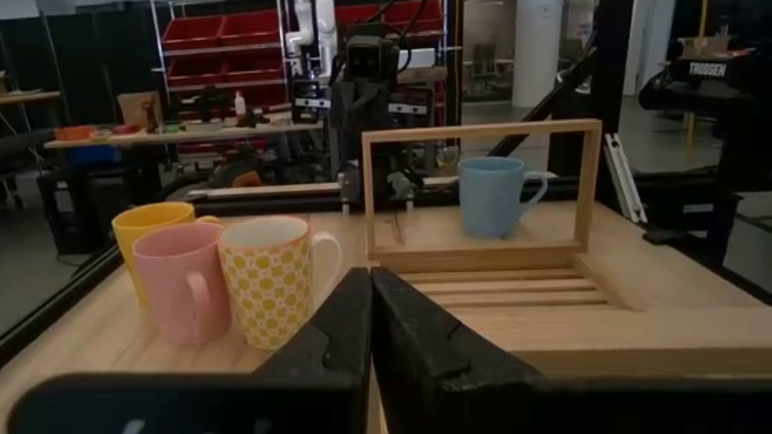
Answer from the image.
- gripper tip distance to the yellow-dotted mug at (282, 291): 28.6 centimetres
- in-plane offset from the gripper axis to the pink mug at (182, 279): left by 14.7 centimetres, down by 13.3 centimetres
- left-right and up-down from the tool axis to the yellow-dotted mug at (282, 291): left by 5.7 centimetres, down by 13.9 centimetres
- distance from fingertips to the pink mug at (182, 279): 32.2 centimetres
